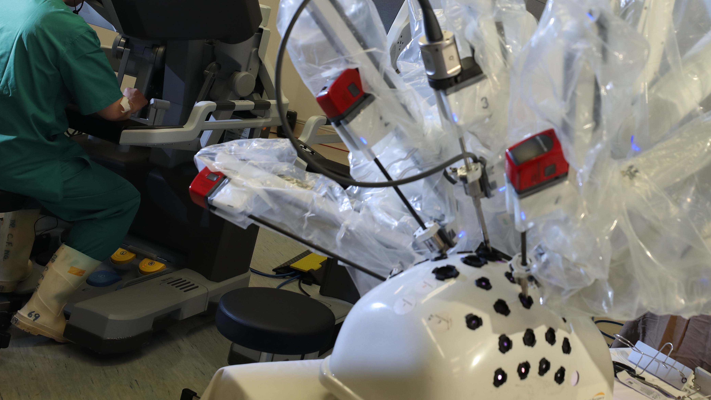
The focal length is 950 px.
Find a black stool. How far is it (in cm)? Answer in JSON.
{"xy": [275, 322], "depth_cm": 234.7}
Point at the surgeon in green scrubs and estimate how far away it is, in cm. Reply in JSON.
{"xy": [30, 120], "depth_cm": 299.4}
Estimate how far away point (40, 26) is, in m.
2.96
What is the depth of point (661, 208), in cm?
173.2
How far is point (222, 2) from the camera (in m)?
3.16
